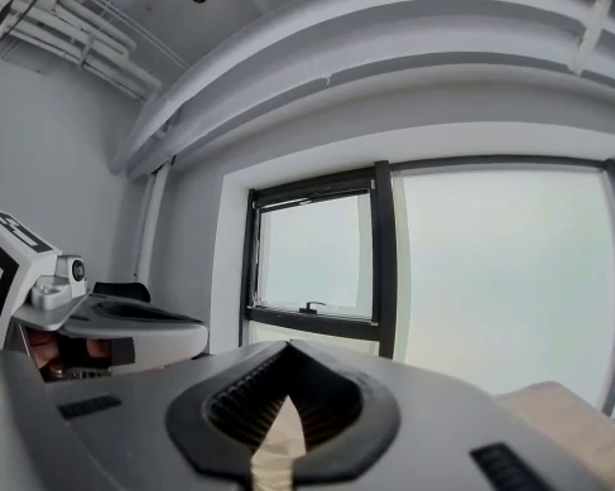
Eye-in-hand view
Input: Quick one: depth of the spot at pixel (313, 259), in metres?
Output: About 1.19 metres
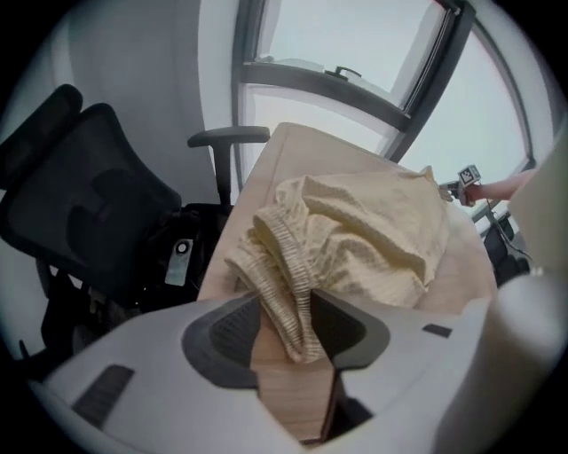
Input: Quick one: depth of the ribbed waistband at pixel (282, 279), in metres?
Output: About 0.13 metres
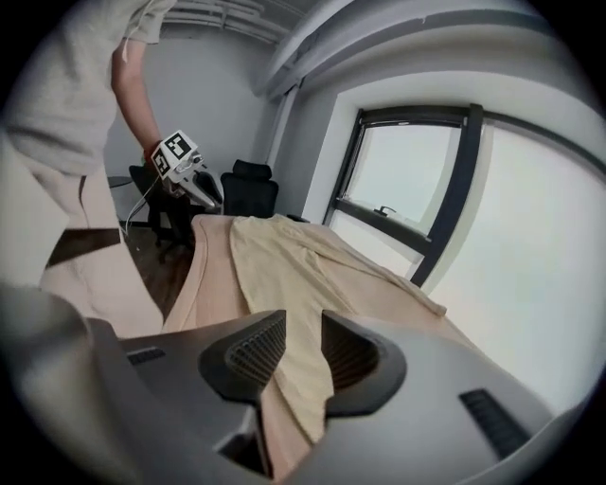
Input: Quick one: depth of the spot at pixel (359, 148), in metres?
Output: About 1.08 metres
